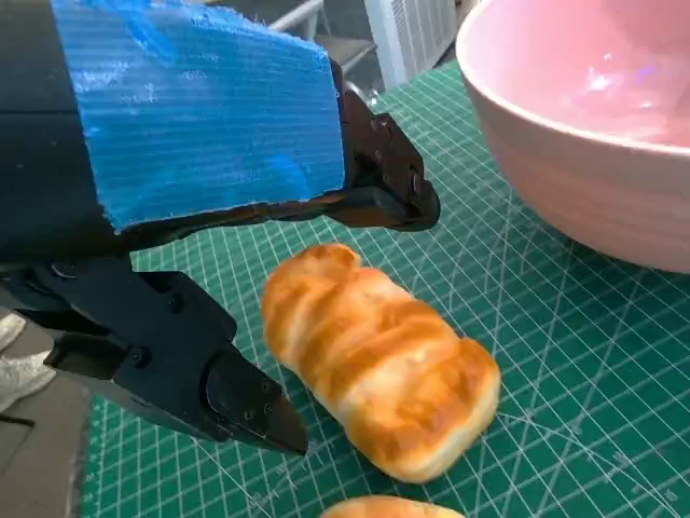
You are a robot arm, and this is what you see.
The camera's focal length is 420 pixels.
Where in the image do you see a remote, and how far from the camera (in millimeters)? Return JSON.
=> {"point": null, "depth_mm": null}
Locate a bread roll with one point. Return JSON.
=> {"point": [380, 358]}
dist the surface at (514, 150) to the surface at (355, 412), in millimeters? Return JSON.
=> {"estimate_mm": 107}
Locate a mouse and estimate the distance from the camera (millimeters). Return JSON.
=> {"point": null, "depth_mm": null}
